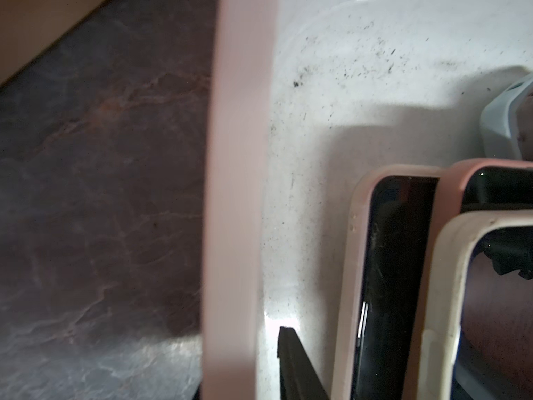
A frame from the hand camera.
lateral correction for the pale-cased phone at <394, 289>: right by 6 cm
fingers to the pale-cased phone at <394, 289> forward along the tool axis: 1 cm
